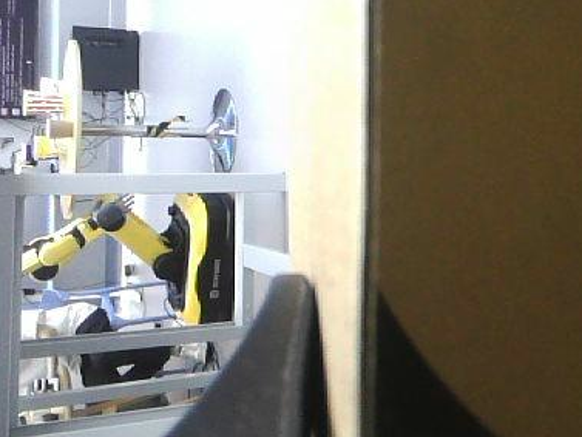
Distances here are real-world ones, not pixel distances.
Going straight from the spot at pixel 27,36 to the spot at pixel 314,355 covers 4965 mm.
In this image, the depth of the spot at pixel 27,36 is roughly 4659 mm.
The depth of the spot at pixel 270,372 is 89 mm.
